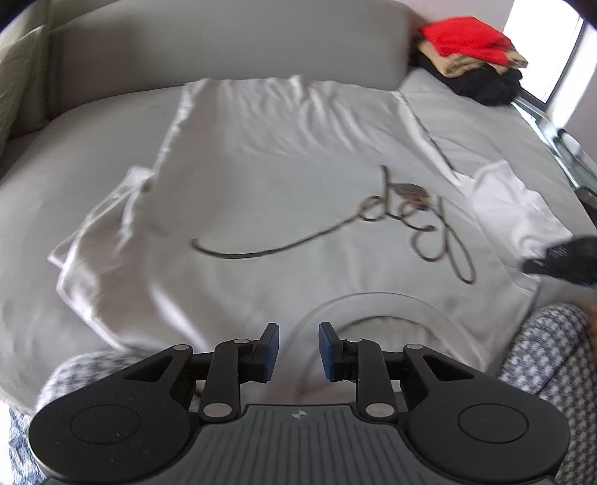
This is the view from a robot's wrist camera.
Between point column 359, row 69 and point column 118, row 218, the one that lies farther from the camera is point column 359, row 69.
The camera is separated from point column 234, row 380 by 2.9 inches.
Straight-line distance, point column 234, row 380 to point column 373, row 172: 12.0 inches.
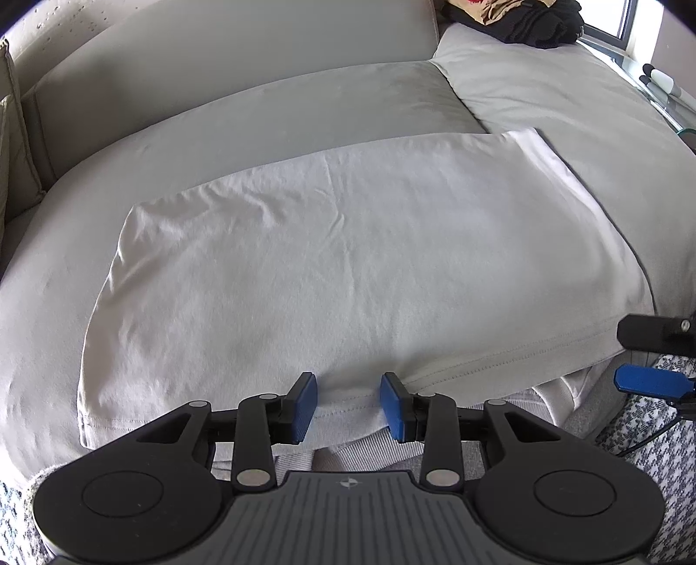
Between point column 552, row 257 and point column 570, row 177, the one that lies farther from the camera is point column 570, row 177.
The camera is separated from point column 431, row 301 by 7.6 inches.
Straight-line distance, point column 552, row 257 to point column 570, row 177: 4.9 inches.
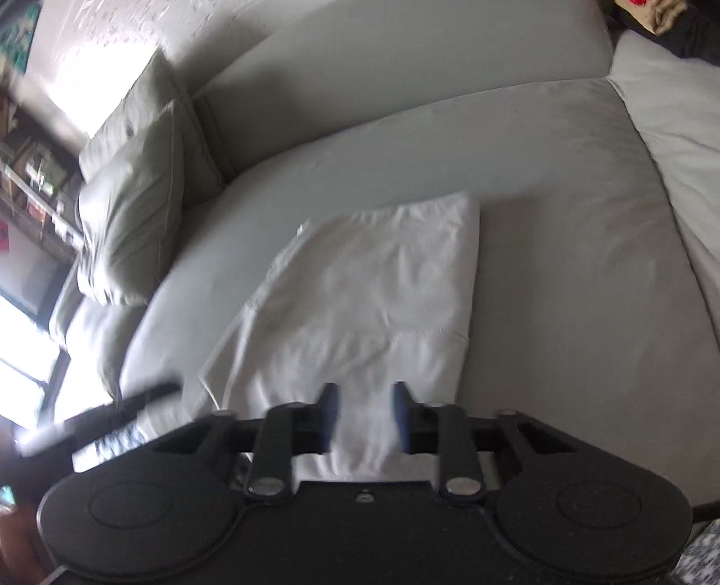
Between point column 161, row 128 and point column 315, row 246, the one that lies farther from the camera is point column 161, row 128.
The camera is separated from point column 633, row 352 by 6.2 inches.
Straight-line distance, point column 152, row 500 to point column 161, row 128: 32.0 inches.
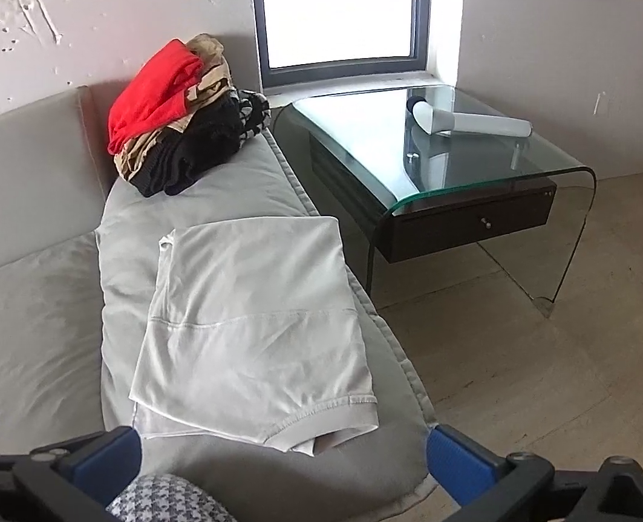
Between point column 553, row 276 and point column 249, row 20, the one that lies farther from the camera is point column 553, row 276.
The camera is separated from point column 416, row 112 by 33.7 inches.
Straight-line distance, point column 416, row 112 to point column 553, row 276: 20.4 inches.
